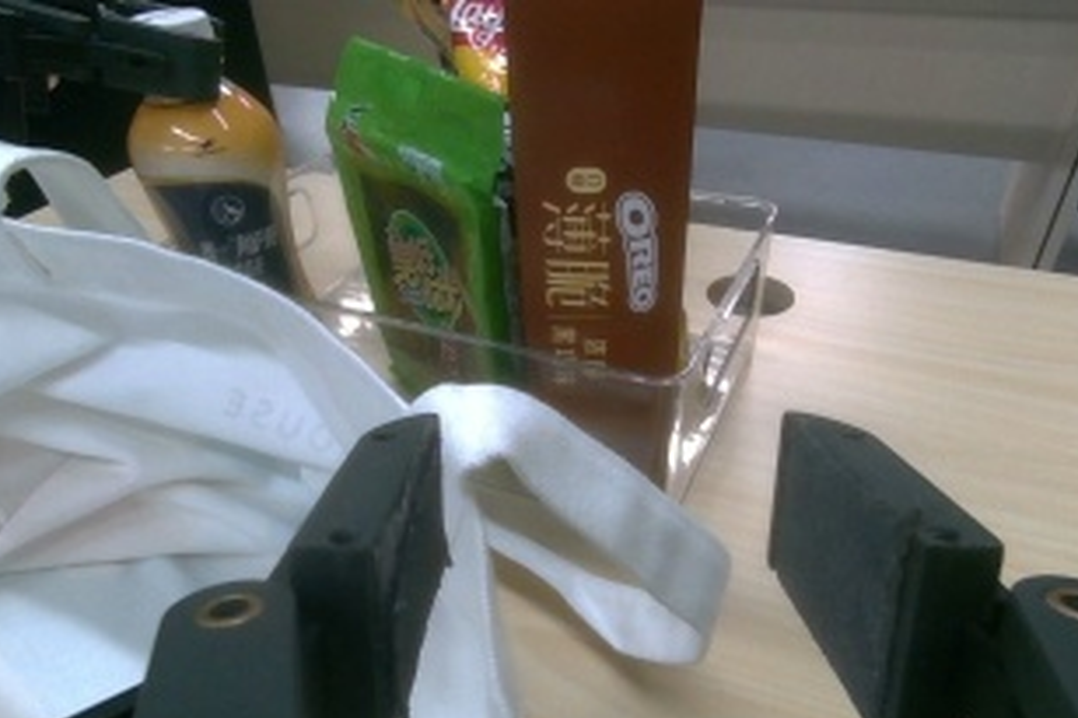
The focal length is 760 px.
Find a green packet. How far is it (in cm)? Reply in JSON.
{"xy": [411, 117], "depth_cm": 26.4}
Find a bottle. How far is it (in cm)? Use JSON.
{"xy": [204, 145], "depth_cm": 29.5}
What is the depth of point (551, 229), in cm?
24.1
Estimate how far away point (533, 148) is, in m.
0.226
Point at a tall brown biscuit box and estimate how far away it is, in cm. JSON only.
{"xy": [600, 50], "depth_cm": 20.7}
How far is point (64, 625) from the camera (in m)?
0.277
